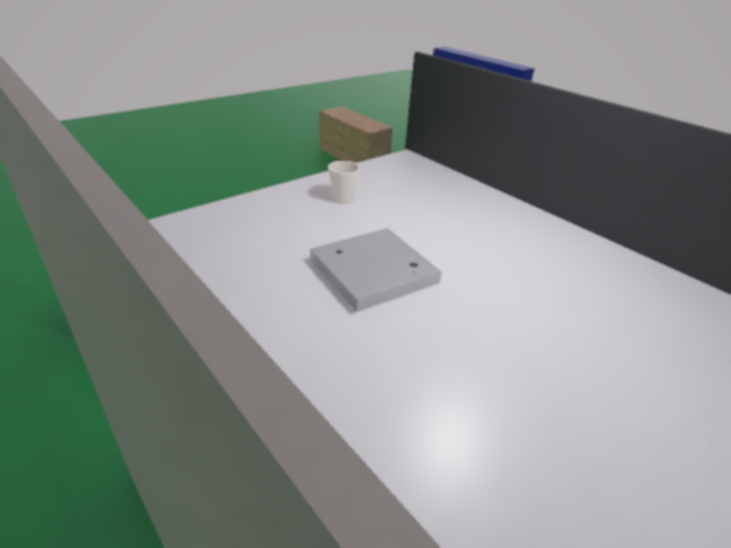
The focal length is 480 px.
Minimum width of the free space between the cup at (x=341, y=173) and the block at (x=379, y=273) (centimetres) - 20.2 cm
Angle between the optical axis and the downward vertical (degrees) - 55°
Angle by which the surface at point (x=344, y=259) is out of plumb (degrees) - 88°
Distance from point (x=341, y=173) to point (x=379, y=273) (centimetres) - 38.3 cm
